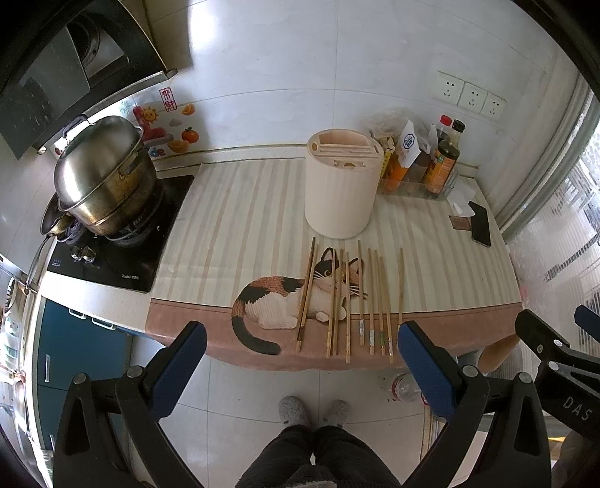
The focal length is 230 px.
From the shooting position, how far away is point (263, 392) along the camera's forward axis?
40.24 inches

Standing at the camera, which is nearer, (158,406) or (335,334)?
(158,406)

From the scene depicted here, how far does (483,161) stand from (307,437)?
1.254 meters

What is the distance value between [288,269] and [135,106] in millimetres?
687

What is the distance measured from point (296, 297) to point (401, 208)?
0.366 meters

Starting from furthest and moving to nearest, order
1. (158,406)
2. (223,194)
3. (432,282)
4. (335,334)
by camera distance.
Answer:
(223,194), (432,282), (335,334), (158,406)

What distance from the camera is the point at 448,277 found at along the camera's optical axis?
47.1 centimetres

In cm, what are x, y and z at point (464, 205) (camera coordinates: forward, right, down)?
(55.9, 49.3, -15.1)

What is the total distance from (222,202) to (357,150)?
38.3cm

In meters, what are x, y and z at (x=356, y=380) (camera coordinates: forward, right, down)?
(1.040, 0.283, 0.652)

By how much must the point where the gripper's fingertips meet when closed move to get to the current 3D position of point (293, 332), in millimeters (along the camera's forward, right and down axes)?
(295, -18, 114)

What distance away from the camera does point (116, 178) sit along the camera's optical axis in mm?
365

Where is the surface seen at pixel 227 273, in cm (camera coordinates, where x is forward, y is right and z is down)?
(48.6, -16.6, 4.2)

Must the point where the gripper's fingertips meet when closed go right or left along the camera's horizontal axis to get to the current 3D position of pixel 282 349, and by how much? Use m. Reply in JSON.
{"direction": "left", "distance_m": 0.038}

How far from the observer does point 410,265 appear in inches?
19.26

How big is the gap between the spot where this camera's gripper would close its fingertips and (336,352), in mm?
315

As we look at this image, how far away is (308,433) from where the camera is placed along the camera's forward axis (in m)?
0.778

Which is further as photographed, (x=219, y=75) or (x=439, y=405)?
(x=219, y=75)

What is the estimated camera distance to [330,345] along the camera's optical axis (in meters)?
0.409

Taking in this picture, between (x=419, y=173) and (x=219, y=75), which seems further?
(x=419, y=173)

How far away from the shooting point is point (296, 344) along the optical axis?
0.412m

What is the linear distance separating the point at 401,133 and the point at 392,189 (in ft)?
0.525

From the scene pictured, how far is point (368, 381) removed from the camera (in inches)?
40.74

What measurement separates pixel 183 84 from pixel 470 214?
2.939 feet

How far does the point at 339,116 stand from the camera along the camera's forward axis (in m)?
0.550

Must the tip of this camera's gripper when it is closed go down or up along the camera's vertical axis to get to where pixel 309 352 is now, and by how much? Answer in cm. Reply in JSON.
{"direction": "down", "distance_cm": 14.9}

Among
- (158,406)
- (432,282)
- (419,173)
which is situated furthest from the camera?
(419,173)
